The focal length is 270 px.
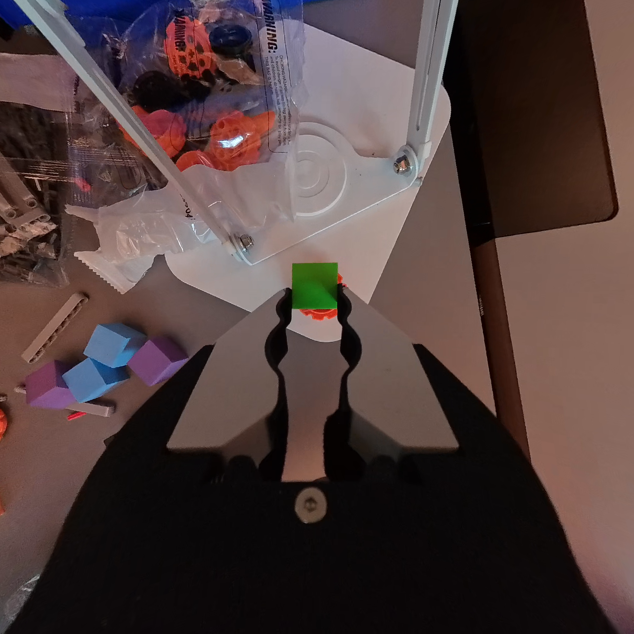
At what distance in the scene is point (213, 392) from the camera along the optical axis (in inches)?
2.97

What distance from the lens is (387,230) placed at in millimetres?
215

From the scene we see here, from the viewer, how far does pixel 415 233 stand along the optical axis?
218 millimetres

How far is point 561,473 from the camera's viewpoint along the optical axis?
0.21 meters

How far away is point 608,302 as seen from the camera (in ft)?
0.70

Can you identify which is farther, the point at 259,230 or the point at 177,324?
the point at 177,324

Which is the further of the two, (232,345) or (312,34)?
(312,34)

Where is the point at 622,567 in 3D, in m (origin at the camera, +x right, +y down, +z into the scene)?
(0.231, 0.189, 0.210)

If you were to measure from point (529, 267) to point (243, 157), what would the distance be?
0.765 feet

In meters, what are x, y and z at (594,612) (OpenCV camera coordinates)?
(0.042, 0.045, 0.042)

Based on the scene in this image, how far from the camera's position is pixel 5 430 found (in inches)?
8.91

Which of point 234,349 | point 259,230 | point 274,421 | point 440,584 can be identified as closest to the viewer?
point 440,584

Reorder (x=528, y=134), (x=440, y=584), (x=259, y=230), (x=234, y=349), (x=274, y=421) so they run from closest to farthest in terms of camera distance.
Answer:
1. (x=440, y=584)
2. (x=274, y=421)
3. (x=234, y=349)
4. (x=259, y=230)
5. (x=528, y=134)

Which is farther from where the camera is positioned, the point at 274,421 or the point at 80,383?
the point at 80,383

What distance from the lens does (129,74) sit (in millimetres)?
206

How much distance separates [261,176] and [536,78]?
233mm

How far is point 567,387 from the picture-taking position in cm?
21.3

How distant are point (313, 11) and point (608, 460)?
1.394 ft

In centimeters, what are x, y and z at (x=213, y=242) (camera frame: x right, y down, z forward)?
(-8.3, -5.9, 21.6)

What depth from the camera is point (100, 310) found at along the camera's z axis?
226 millimetres

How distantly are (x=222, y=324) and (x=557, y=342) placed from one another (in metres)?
0.27

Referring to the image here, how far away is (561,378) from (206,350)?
26.0 cm

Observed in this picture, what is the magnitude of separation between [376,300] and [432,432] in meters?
0.16
